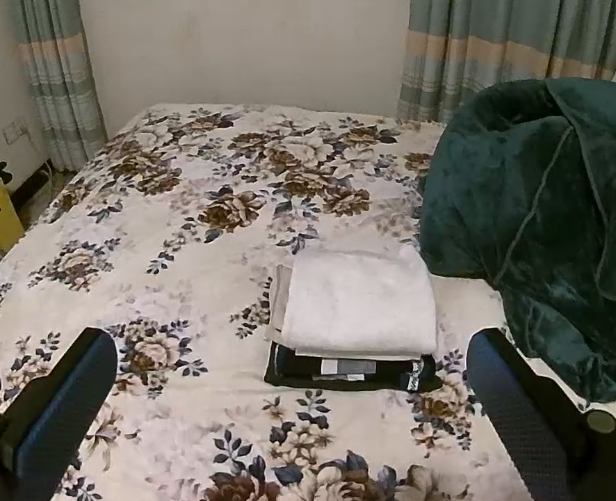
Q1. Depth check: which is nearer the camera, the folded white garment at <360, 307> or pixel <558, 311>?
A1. the folded white garment at <360, 307>

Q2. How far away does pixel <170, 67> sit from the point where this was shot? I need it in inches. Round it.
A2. 69 in

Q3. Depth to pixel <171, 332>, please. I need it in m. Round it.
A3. 0.84 m

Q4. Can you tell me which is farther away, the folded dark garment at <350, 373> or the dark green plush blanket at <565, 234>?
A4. the dark green plush blanket

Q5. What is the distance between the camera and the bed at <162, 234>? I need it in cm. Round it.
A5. 105 cm

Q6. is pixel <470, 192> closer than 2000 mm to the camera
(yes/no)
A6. yes

